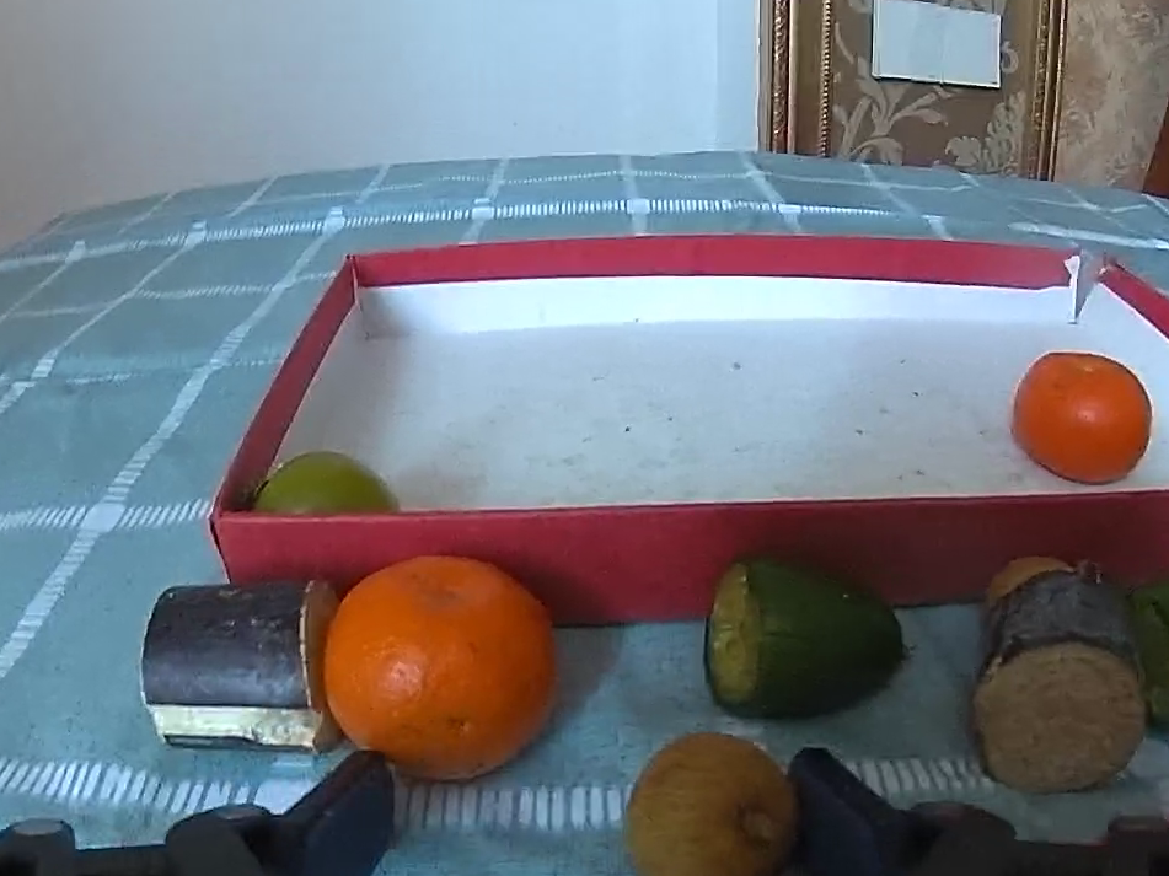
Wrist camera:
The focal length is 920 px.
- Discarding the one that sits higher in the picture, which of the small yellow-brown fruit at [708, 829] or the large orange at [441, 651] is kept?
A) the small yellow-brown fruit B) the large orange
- A) the small yellow-brown fruit
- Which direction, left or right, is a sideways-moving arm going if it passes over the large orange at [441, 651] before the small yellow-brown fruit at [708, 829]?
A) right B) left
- A) right
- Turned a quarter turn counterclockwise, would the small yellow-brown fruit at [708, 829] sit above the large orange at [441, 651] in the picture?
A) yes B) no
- A) yes
